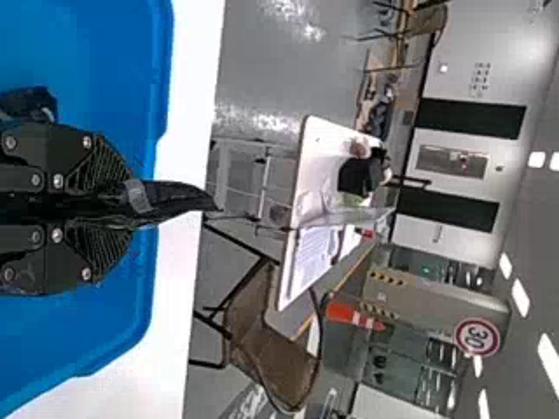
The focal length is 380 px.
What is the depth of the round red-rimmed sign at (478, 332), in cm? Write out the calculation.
True size ~ 44.0 cm
Opposite edges: (472, 355), (483, 320)
Size in pixels = sqrt((483 - 472)**2 + (355 - 320)**2) = 37 px
Distance = focal length * true size / size in pixels = 380 * 44.0 / 37 = 451.9 cm
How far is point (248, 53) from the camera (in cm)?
216.4
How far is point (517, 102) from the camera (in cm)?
739.3
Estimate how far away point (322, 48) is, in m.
3.078
